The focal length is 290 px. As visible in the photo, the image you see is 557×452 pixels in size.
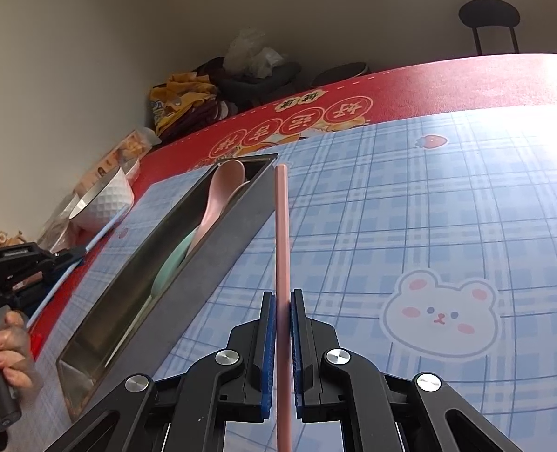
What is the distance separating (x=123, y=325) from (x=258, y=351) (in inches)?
8.97

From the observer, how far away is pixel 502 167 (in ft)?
0.56

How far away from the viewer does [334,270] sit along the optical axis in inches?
7.32

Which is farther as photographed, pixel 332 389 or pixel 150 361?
pixel 150 361

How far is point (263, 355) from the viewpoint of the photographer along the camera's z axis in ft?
0.26

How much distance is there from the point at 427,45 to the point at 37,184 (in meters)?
1.42

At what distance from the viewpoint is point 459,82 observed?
28.8cm

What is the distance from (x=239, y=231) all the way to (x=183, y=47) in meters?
1.27

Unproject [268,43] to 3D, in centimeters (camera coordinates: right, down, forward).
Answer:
(-3.9, -71.7, 96.9)

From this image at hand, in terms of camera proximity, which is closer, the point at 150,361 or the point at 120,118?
the point at 150,361

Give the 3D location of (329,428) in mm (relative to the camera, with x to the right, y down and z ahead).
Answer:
(25, 99, 113)

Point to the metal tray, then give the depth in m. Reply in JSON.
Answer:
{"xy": [212, 259], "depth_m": 0.218}

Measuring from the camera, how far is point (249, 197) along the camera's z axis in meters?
0.24

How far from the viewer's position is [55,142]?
0.67 meters

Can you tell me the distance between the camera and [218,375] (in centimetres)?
6.8

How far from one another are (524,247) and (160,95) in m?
1.14

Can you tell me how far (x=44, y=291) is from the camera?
24.7cm

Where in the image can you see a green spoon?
(171, 265)

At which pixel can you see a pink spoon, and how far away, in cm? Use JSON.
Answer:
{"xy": [220, 194], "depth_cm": 27.5}

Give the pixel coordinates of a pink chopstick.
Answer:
[281, 231]

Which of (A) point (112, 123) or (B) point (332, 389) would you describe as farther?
(A) point (112, 123)
